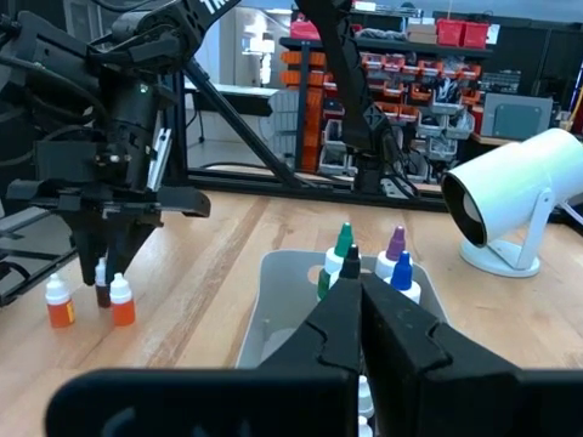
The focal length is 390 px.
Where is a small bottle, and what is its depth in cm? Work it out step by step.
Position in the image: (57, 295)
Edges: (54, 273), (63, 327)
Apparent span = sqrt((63 - 54)**2 + (327 - 273)**2) = 55 px
True span ~ 4.9 cm
Distance = focal length * true span / apparent span = 390 * 4.9 / 55 = 34.7 cm
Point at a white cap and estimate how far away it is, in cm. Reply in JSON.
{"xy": [119, 285], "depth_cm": 34.5}
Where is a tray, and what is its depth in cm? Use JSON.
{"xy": [287, 302], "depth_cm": 34.4}
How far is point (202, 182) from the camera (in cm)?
72.8
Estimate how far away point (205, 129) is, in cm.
381.9
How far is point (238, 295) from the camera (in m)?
0.415
